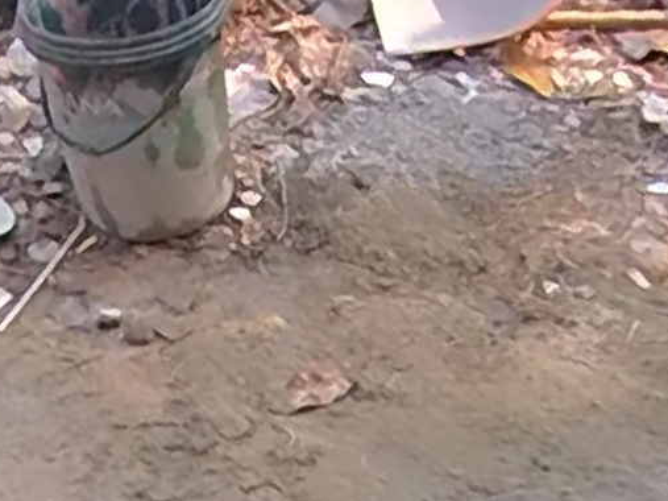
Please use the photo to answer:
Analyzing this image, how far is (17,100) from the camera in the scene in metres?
1.93

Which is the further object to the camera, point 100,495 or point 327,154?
point 327,154

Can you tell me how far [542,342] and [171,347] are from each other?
0.53m

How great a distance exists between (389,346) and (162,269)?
39.1 centimetres

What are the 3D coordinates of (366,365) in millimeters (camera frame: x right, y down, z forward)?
(45, 159, 1385)

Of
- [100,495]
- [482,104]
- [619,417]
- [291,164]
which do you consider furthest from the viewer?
[482,104]

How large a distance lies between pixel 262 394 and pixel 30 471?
0.31 meters

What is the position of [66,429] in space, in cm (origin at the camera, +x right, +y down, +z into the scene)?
(-34.4, 23.0, 127.8)

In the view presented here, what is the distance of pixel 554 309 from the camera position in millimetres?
1521

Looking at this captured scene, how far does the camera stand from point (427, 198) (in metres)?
1.73

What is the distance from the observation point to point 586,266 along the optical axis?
1602 mm

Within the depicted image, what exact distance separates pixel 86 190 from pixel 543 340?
0.74m

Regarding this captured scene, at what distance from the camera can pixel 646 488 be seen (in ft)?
3.45

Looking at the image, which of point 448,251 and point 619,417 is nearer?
point 619,417

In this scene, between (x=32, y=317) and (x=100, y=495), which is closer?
(x=100, y=495)

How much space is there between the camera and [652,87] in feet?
6.87

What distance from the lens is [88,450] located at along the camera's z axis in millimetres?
1245

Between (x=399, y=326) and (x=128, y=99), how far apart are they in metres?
0.51

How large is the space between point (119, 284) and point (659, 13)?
4.645 ft

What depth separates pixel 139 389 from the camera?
1.36m

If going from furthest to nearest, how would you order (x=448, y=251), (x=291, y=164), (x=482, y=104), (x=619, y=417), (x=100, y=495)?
1. (x=482, y=104)
2. (x=291, y=164)
3. (x=448, y=251)
4. (x=619, y=417)
5. (x=100, y=495)

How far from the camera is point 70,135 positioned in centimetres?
148.4

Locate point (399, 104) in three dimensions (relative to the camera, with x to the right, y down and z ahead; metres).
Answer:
(0.127, -0.283, 1.961)
